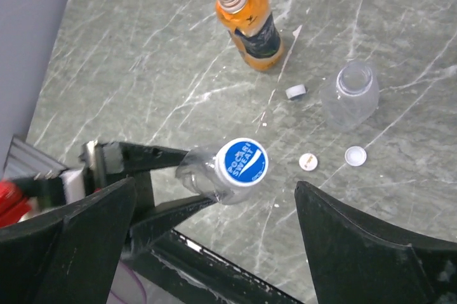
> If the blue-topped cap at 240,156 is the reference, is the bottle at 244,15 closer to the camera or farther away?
farther
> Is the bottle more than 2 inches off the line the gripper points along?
no
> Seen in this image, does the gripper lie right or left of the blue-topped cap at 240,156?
left
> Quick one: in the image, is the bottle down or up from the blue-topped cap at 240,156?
up
